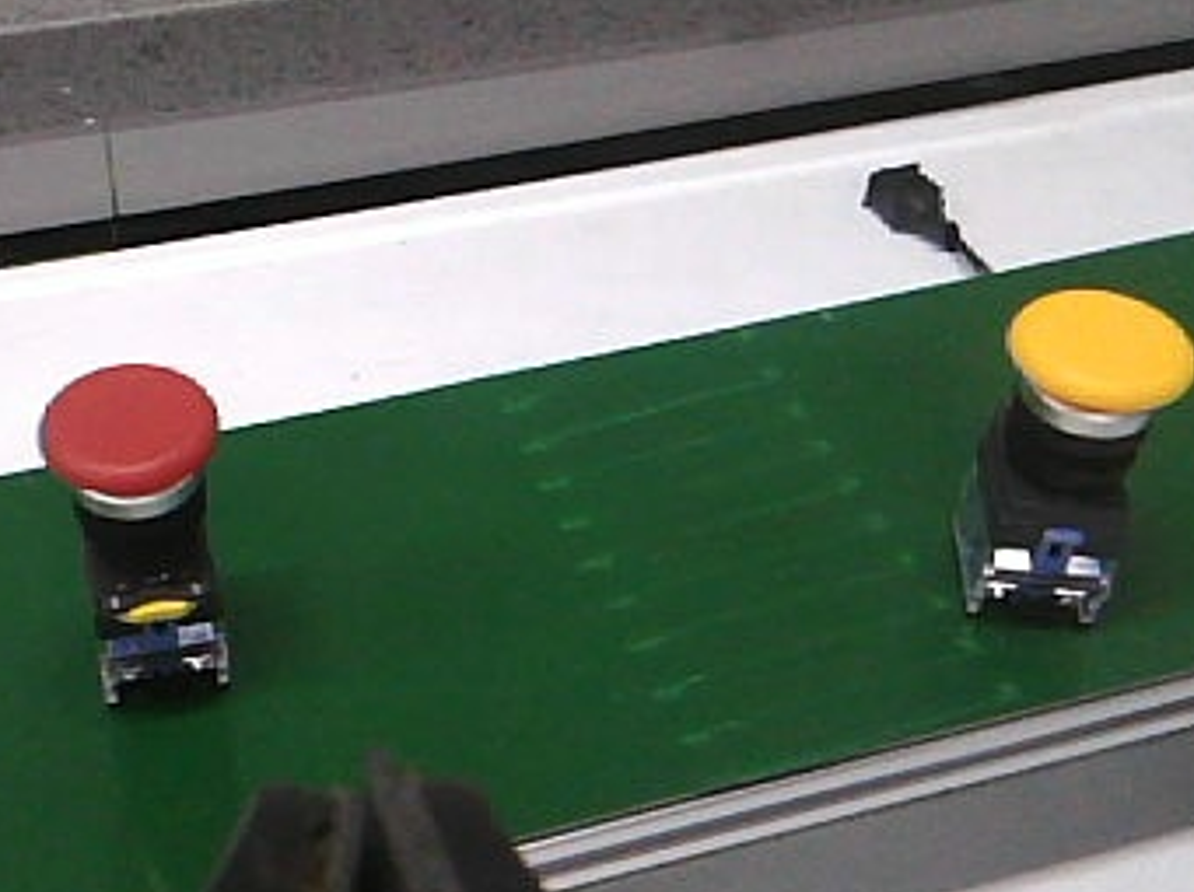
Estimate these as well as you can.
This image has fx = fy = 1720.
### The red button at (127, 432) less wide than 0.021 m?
No.

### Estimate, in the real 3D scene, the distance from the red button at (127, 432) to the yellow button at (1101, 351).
0.219 m.

